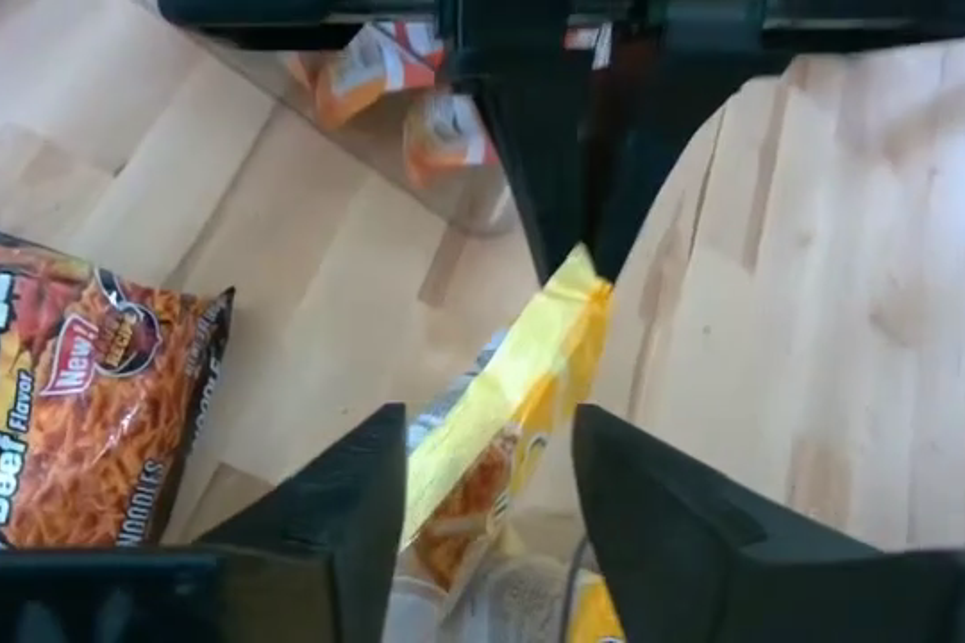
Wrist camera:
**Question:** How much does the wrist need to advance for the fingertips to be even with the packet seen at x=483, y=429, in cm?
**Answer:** 1.2 centimeters forward.

